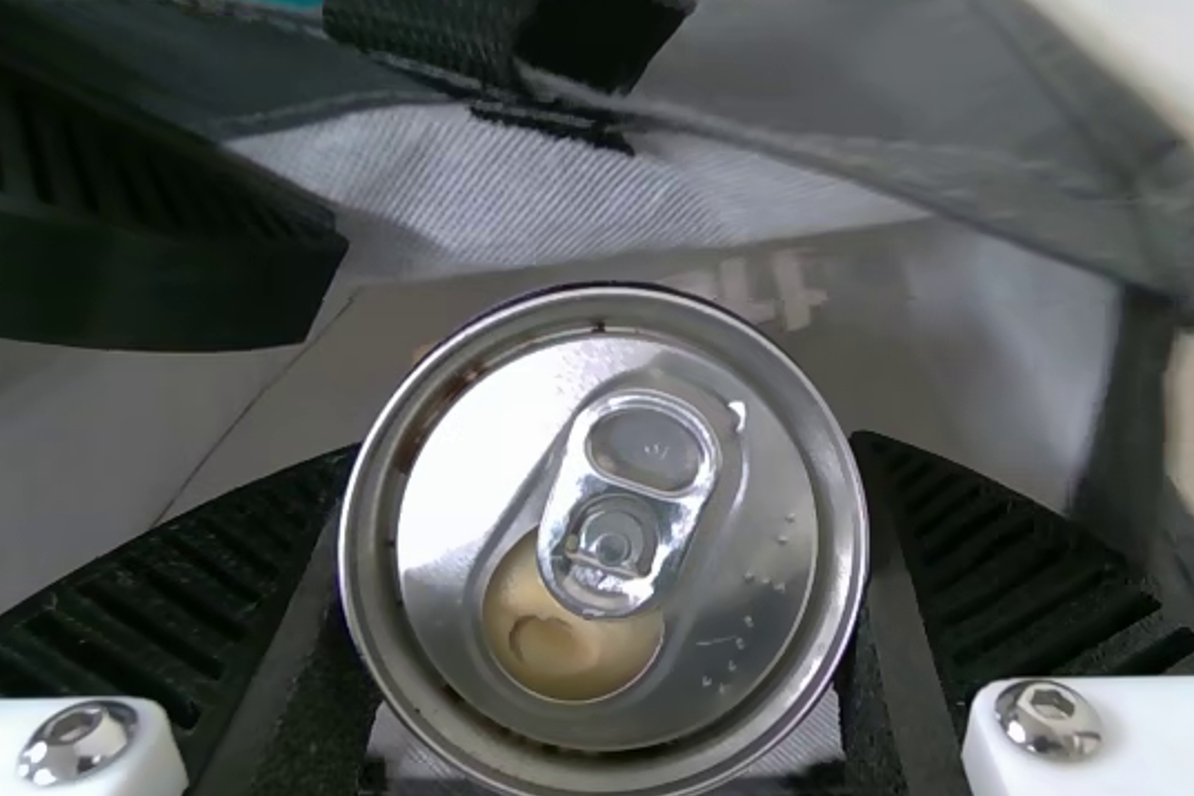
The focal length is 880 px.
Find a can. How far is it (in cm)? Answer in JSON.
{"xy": [601, 552], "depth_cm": 8.9}
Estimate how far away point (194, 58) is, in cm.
12.7
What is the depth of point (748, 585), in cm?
9.1
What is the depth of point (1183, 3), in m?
0.365
